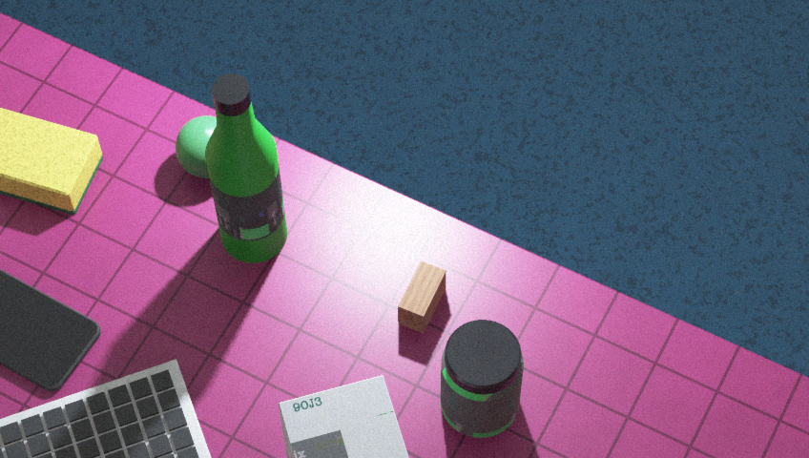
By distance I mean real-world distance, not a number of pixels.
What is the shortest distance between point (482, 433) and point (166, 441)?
0.868 ft

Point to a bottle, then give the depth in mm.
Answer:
[244,176], 1470 mm

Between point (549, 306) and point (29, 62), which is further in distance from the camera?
point (29, 62)

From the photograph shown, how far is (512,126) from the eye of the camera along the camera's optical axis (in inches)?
102.91

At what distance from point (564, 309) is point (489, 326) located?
0.14 metres

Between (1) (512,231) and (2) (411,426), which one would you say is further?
(1) (512,231)

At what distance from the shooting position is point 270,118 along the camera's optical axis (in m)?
2.62

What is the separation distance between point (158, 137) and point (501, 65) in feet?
3.56

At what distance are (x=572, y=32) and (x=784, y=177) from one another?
39.1 cm

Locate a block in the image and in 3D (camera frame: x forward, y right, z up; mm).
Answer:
[422, 297], at (1538, 15, -59)

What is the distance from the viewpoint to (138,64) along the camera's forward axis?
2.67m

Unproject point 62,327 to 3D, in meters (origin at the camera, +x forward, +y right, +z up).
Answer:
(1.554, -0.298, -0.086)

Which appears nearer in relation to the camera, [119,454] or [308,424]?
[308,424]

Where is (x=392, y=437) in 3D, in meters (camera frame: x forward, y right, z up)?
(1.290, -0.009, -0.151)

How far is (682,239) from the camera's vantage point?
2.52 metres

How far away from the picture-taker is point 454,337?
4.736ft

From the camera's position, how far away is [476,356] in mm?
1435

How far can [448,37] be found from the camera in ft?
8.84

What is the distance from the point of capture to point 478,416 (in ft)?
4.80
